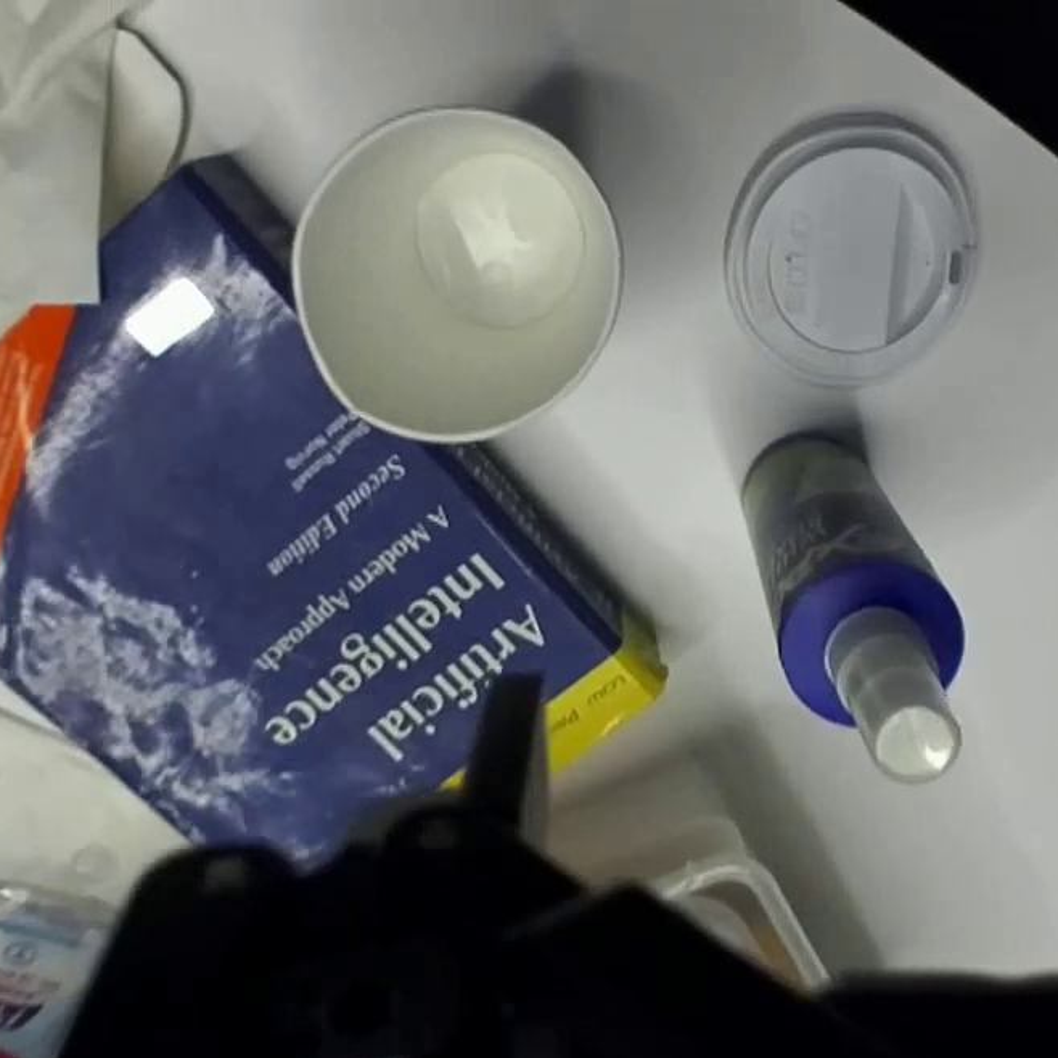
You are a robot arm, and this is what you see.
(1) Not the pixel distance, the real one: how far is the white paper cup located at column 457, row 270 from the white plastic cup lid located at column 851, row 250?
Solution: 132 mm
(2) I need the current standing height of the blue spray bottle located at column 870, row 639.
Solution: 195 mm
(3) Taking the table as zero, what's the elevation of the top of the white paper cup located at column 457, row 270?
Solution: 106 mm
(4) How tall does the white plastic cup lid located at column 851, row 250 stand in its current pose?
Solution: 23 mm
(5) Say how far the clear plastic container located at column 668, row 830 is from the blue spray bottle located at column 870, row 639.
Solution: 183 mm
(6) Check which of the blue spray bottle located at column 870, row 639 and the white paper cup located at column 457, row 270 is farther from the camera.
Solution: the white paper cup
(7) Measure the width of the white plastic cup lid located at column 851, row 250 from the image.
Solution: 84 mm
